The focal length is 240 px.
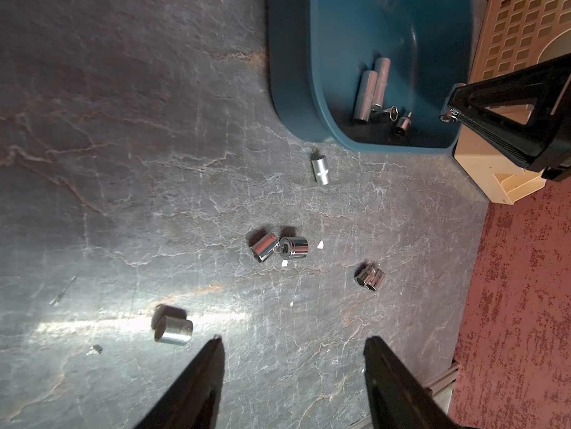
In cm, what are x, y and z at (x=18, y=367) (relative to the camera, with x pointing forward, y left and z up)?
(13.1, 14.0, -7.5)

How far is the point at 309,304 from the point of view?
0.260m

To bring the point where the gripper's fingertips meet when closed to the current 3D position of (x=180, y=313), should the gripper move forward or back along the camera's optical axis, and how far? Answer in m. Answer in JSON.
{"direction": "forward", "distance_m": 0.083}

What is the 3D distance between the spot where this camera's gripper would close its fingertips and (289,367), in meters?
0.190

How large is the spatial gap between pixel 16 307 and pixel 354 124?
0.280 metres

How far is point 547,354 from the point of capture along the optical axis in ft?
1.784

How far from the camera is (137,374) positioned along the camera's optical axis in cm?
16.7

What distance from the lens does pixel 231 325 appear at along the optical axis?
0.672 ft

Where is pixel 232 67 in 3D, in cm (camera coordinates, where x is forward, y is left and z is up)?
(17.5, 3.8, 9.9)

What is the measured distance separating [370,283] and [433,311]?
0.959ft

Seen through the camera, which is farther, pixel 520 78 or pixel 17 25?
pixel 520 78

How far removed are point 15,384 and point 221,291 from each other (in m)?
0.114

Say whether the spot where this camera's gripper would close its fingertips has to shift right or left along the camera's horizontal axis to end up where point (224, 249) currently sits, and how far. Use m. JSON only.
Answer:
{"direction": "left", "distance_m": 0.051}

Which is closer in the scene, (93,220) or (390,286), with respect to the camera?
(93,220)

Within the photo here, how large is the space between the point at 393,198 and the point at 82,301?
0.337m

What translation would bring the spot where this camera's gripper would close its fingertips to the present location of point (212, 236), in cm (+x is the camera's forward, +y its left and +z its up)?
(8.9, 5.8, 3.4)

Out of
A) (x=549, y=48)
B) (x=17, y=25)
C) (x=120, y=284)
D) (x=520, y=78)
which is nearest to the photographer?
(x=17, y=25)

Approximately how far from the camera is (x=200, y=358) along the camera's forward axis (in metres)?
0.083

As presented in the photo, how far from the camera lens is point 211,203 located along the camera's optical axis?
18.0 cm

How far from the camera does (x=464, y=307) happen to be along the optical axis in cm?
62.1

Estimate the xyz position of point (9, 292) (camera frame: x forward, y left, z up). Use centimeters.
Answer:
(12.5, 13.8, -3.6)

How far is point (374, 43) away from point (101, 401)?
0.369 meters

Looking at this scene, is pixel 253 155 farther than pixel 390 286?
No

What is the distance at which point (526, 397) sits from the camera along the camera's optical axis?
55.7cm

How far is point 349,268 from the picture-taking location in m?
0.295

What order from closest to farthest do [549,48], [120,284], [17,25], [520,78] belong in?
1. [17,25]
2. [120,284]
3. [520,78]
4. [549,48]

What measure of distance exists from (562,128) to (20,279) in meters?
0.330
